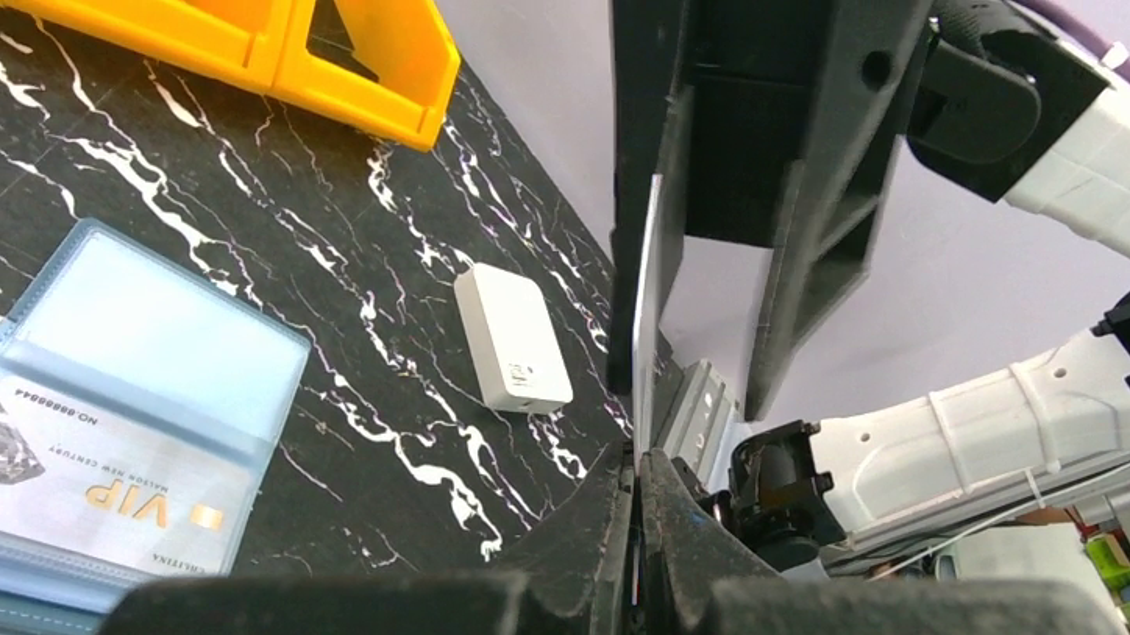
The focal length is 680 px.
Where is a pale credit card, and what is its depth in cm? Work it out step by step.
Location: (114, 493)
Edges: (89, 556), (127, 420)
Size in the image = sqrt((127 - 89)**2 + (556 - 420)**2) = 141 px
Physical size ~ 5.3 cm
Distance = focal length * physical size / size in the image = 680 * 5.3 / 141 = 25.6 cm
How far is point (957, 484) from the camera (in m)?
0.430
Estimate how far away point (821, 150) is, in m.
0.150
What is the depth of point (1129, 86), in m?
0.254
